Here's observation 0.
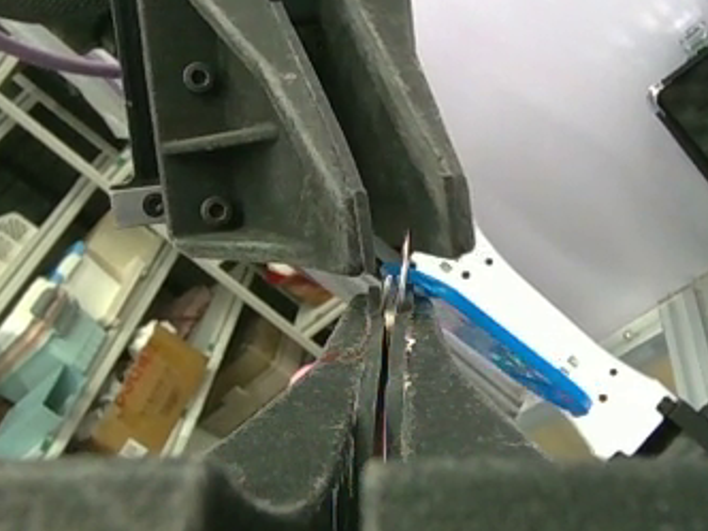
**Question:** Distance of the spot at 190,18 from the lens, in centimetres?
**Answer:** 18.6

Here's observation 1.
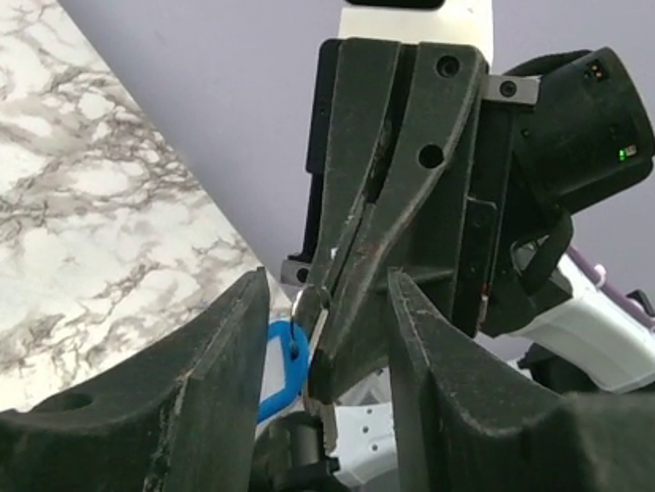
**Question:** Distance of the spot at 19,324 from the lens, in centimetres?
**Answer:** 60.8

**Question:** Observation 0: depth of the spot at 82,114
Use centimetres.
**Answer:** 268.3

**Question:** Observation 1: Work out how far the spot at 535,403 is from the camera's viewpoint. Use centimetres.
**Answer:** 7.5

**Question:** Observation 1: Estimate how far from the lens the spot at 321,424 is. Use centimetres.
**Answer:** 59.3

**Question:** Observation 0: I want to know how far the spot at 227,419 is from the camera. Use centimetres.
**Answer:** 289.0

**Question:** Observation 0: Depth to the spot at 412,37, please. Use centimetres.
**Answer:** 15.9

